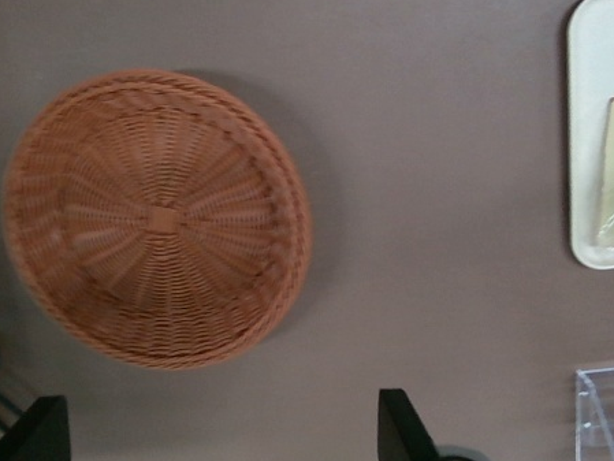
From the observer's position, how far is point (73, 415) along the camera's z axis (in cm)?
62.4

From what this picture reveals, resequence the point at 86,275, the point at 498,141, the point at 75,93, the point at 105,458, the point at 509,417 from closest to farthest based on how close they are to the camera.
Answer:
1. the point at 75,93
2. the point at 498,141
3. the point at 86,275
4. the point at 509,417
5. the point at 105,458

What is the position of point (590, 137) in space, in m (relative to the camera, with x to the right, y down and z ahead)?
(0.269, -0.088, 0.504)

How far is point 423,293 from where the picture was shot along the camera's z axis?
1.842 ft

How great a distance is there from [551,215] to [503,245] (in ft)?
0.18

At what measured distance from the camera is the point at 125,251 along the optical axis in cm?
54.4

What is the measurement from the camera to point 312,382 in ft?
1.96

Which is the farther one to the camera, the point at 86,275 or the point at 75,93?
the point at 86,275

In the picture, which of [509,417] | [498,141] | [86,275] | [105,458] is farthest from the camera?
[105,458]

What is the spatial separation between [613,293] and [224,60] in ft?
1.50

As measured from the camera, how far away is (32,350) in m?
0.60

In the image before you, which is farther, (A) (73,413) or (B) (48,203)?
(A) (73,413)

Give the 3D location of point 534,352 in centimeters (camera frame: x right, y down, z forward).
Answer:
(24.5, 13.1, 57.7)

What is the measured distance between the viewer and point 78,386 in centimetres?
61.2

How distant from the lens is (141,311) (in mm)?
562

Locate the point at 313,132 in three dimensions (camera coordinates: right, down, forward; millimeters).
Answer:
(7, -96, 513)

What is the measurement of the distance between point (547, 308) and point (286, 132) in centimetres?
32.9

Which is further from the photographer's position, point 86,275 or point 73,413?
point 73,413

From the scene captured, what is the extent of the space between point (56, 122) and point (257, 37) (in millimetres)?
198

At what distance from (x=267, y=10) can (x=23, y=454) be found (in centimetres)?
44.4

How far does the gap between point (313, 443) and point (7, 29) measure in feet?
1.79

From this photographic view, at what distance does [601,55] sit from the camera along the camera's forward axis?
48.2cm

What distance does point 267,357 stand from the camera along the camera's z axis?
591mm
